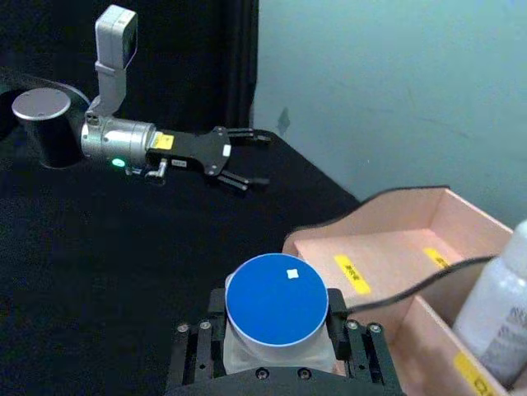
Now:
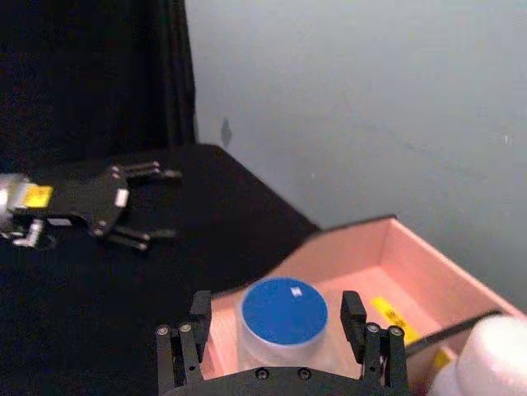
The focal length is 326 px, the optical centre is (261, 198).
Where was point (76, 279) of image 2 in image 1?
[168, 221]
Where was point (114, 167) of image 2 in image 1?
[220, 128]
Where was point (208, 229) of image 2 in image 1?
[271, 198]
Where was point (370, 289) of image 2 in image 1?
[422, 243]
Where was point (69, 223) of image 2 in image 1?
[185, 165]
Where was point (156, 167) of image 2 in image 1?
[251, 132]
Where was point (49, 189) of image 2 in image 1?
[172, 137]
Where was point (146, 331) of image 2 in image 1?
[228, 263]
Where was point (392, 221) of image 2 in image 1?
[446, 190]
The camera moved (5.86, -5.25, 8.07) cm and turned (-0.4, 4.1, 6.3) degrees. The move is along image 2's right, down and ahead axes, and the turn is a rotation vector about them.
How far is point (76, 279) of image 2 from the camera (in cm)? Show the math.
In image 1: (168, 221)
Lens distortion: small
With the camera's turn undone = (168, 221) rotated by (0.4, -4.1, -6.3) degrees = (145, 231)
Disparity in x = 145 - 76 = 69 px
Pixels from centre = 145 - 261 = -116 px
Depth = (focal length · move right - pixels from centre · move ahead) / disparity = (326 · 5.86 - (-116) · 8.07) / 69 = (1910.36 - (-936.12)) / 69 = 2846.48 / 69 = 41.3 cm
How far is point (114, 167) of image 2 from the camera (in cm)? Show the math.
In image 1: (220, 128)
Lens distortion: small
With the camera's turn undone = (220, 128) rotated by (0.4, -4.1, -6.3) degrees = (188, 131)
Disparity in x = 188 - 114 = 74 px
Pixels from centre = 188 - 261 = -73 px
Depth = (focal length · move right - pixels from centre · move ahead) / disparity = (326 · 5.86 - (-73) · 8.07) / 74 = (1910.36 - (-589.11)) / 74 = 2499.47 / 74 = 33.8 cm
